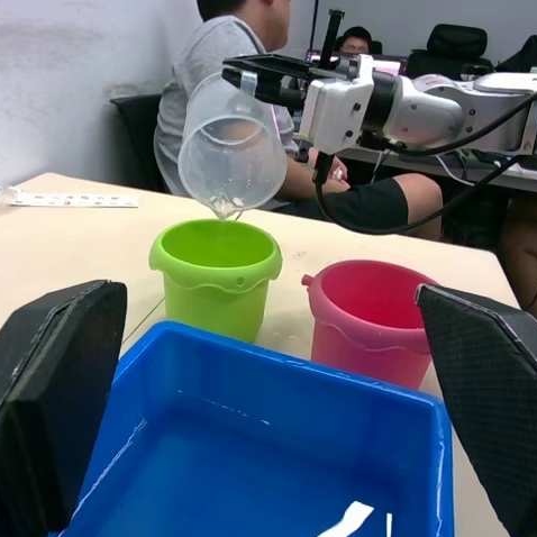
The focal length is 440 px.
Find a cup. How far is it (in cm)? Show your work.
Location: (233, 147)
Edges: (186, 124), (280, 185)
Size in the image = √((280 − 186)² + (185 − 124)²) = 112 px
Physical size ≈ 10.7 cm
Distance from the camera = focal length × physical size / size in the image = 440 × 10.7 / 112 = 42.0 cm
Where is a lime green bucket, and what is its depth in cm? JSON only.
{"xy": [216, 273], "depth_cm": 36.0}
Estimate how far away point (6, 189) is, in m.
0.704
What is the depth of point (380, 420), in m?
0.269
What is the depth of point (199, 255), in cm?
44.6
